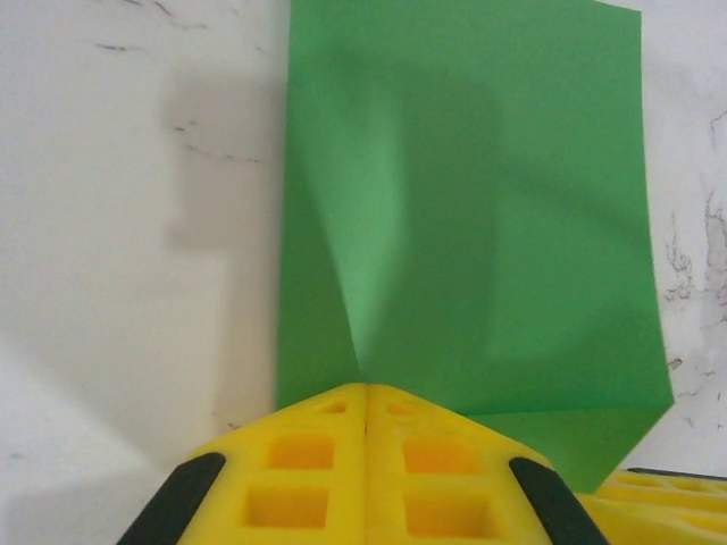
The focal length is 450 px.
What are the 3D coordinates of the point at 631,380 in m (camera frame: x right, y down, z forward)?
(0.076, 0.031, 0.124)

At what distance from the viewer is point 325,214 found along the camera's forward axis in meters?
0.083

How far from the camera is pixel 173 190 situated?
70mm

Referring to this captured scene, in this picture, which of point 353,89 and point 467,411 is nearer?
point 353,89

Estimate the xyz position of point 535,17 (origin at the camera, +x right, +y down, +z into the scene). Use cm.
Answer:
(4.0, -5.9, 10.3)

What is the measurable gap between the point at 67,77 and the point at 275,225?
37mm

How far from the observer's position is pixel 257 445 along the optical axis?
0.222ft

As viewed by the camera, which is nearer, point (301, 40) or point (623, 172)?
point (301, 40)

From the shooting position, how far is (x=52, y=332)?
0.065 m

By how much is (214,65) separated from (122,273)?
0.036 metres

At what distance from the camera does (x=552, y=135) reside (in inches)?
4.27

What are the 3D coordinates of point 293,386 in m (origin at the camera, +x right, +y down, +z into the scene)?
(-0.013, 0.022, 0.085)

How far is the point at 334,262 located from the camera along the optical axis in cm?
8.5

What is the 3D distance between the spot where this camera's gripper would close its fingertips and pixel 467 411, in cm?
2.8

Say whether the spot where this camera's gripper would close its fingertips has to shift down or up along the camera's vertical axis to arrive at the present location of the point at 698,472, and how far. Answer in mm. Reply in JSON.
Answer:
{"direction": "down", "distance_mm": 56}

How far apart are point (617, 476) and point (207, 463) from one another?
0.386 ft

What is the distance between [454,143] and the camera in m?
0.096

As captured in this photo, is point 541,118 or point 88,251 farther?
point 541,118

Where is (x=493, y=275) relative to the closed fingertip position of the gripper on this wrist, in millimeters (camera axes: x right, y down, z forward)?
(30, -29, 11)

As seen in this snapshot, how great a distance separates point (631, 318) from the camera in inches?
4.95

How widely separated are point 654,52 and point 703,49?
0.093 ft

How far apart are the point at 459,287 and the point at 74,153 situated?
3.03 inches

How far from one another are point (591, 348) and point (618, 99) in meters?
0.068

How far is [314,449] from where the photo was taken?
0.072 m

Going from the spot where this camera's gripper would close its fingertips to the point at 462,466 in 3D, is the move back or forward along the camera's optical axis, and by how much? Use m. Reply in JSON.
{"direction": "back", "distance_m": 0.025}
